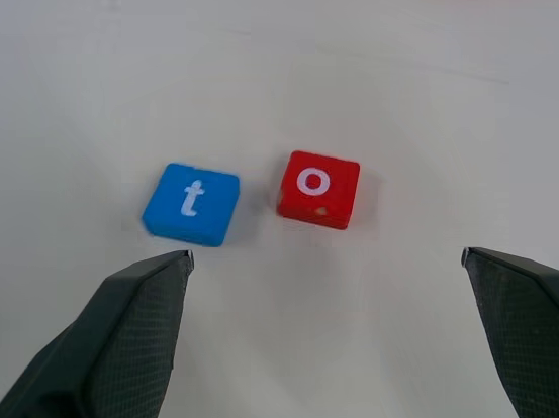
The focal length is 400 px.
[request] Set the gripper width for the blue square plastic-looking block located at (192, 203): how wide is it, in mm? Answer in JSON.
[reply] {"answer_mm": 32}
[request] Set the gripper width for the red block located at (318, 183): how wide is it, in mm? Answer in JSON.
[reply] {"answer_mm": 30}
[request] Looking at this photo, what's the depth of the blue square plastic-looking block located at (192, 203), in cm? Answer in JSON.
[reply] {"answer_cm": 15.5}
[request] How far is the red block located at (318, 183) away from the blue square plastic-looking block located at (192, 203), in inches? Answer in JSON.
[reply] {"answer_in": 2.0}
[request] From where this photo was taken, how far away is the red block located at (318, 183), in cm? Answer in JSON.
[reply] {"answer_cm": 16.4}
